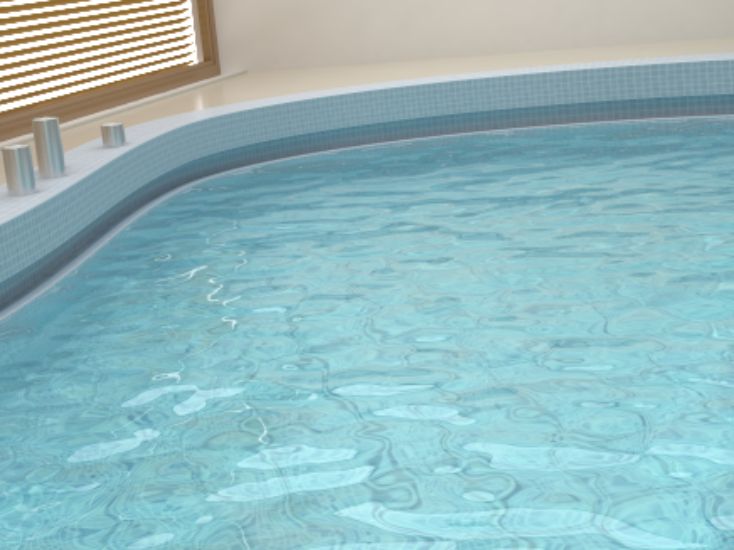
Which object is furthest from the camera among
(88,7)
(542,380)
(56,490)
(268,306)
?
(88,7)

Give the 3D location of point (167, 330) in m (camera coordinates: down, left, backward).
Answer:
(0.19, 0.67, -4.97)

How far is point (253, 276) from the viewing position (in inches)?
224

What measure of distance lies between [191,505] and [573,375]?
1217 mm

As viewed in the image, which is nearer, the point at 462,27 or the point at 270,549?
the point at 270,549

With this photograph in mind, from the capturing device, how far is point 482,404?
12.8 ft

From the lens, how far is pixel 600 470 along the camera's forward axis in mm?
3362

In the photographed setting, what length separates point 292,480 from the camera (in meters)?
3.47

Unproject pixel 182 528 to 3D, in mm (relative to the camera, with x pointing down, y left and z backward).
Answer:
(552, 401, -3230)

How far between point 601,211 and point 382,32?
18.7 feet

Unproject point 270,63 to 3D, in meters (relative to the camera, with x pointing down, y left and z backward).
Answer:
(-1.71, 0.78, -12.01)

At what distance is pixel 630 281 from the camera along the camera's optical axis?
5.06m

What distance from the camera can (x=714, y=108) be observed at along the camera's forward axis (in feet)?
29.2

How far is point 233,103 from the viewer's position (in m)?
9.72

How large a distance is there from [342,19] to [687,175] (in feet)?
17.4

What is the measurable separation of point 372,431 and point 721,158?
13.4 feet

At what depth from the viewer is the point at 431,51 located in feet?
38.2

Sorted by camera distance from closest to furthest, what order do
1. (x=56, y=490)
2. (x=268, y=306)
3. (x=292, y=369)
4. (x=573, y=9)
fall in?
(x=56, y=490) → (x=292, y=369) → (x=268, y=306) → (x=573, y=9)

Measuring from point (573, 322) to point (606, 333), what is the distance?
7.2 inches

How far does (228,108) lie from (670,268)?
401 cm

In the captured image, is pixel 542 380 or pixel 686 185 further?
pixel 686 185

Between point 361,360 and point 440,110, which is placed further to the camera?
point 440,110

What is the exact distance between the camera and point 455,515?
3.17 metres
